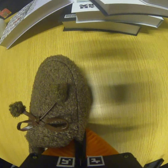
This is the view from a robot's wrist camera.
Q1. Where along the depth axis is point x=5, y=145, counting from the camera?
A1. roughly 19.9 centimetres

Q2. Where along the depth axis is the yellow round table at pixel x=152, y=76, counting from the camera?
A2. roughly 16.7 centimetres

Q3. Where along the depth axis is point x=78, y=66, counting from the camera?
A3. roughly 19.1 centimetres

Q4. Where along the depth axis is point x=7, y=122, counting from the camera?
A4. roughly 20.2 centimetres

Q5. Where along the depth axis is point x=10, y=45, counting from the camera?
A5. roughly 21.9 centimetres

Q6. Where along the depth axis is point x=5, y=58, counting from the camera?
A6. roughly 22.8 centimetres

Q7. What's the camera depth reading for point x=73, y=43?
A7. roughly 19.8 centimetres

